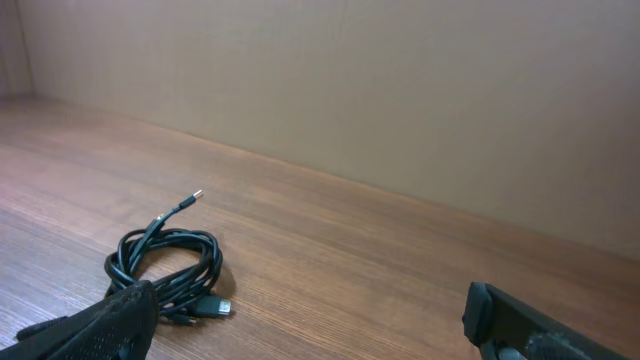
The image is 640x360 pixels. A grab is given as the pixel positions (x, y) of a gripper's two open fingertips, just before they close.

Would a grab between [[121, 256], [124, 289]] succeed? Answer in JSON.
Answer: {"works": false, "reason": "too_narrow"}

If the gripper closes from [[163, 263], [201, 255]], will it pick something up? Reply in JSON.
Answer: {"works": false, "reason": "too_narrow"}

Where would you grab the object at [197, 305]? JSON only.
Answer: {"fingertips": [[93, 285], [143, 275]]}

